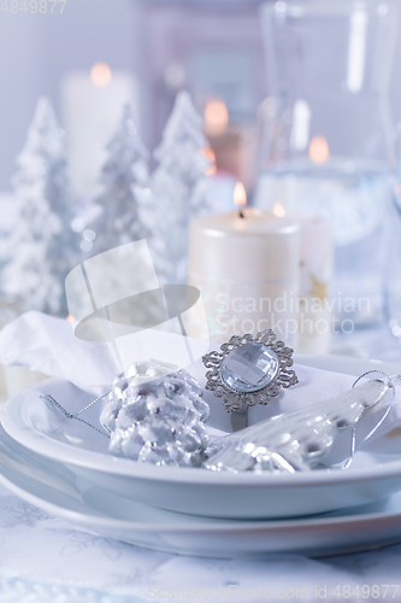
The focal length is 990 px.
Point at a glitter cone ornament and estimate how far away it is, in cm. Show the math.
Position in the image: (157, 415)
Endpoints: (119, 375), (201, 462)
Size in the image = √((201 - 119)² + (462 - 375)²) = 120 px
Actual size ≈ 5.3 cm
Depth = focal length · actual size / size in the image = 990 · 5.3 / 120 = 43.7 cm
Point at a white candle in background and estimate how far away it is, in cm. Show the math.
Position in the image: (246, 271)
Endpoints: (236, 186), (259, 329)
Size in the image = √((259 - 236)² + (329 - 186)²) = 145 px
Actual size ≈ 8.4 cm
Depth = focal length · actual size / size in the image = 990 · 8.4 / 145 = 57.4 cm
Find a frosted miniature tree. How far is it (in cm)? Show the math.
Position in the image: (177, 187)
Endpoints: (167, 281), (187, 93)
Size in the image = √((187 - 167)² + (281 - 93)²) = 189 px
Actual size ≈ 15.8 cm
Depth = focal length · actual size / size in the image = 990 · 15.8 / 189 = 82.8 cm
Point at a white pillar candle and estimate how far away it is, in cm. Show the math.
Position in the image: (313, 281)
Endpoints: (310, 214), (318, 352)
Size in the image = √((318 - 310)² + (352 - 214)²) = 138 px
Actual size ≈ 8.9 cm
Depth = focal length · actual size / size in the image = 990 · 8.9 / 138 = 63.8 cm
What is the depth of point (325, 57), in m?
0.764
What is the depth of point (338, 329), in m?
0.722
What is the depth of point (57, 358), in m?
0.511
